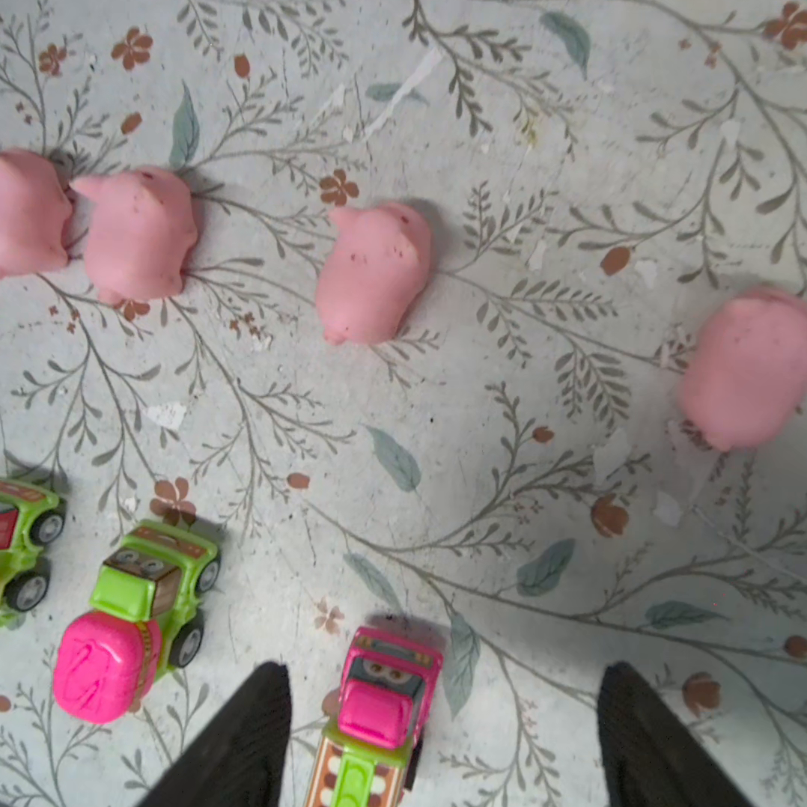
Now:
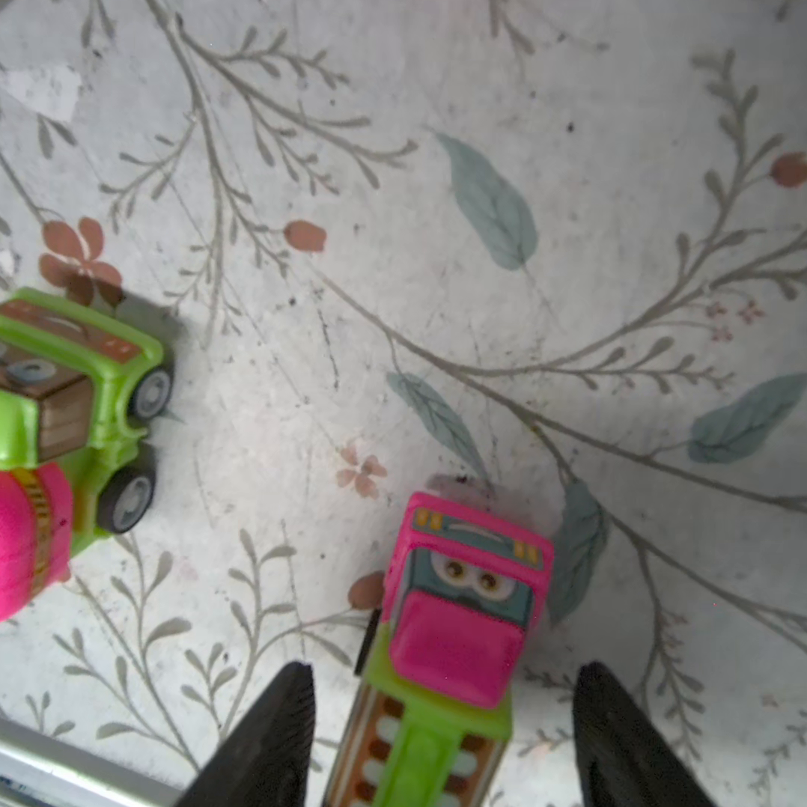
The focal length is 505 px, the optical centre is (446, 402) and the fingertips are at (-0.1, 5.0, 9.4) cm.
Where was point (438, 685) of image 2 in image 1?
[362, 736]
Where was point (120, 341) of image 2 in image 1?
[195, 546]
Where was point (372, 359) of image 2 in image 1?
[335, 546]
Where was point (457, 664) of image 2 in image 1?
[373, 722]
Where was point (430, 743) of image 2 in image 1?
[357, 772]
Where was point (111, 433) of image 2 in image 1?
[185, 600]
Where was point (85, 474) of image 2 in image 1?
[167, 627]
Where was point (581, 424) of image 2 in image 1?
[454, 577]
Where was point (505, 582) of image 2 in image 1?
[406, 674]
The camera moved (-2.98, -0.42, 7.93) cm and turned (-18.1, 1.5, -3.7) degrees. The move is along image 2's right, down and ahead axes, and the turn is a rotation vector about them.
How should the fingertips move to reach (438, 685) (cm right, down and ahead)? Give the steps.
Match in image 1: (362, 736)
Lens distortion: small, but non-square pixels can throw off triangulation
Depth by eye ≈ 7.8 cm
Right of the camera ≈ -0.1 cm
Down from the camera ≈ 4.1 cm
Offset = (right, down, depth) − fingertips = (-0.1, 4.1, 7.8) − (-0.1, 5.0, 9.4) = (0.0, -0.9, -1.6) cm
Between the fingers? maybe
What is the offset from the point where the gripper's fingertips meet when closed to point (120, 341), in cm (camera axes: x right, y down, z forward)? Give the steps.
Match in image 1: (195, 546)
Lens distortion: small
Corrected for the turn = (195, 546) rotated by (18.1, -1.5, 3.7) degrees = (183, 367)
Disparity in x = 183 − 120 = 63 px
Pixels from centre = 183 − 446 = -263 px
Depth = (focal length × move right − pixels from centre × move ahead) ÷ disparity = (505 × (-2.98) − (-263) × 7.93) ÷ 63 = (-1504.9 − (-2085.59)) ÷ 63 = 580.69 ÷ 63 = 9.2 cm
Right of the camera = (x − centre x) × depth ÷ focal length = (120 − 446) × 9.2 ÷ 505 = -5.9 cm
Down from the camera = (y − centre y) × depth ÷ focal length = (341 − 402) × 9.2 ÷ 505 = -1.1 cm
Offset = (right, down, depth) − fingertips = (-5.9, -1.1, 9.2) − (-0.1, 5.0, 9.4) = (-5.8, -6.1, -0.2) cm
Between the fingers? no
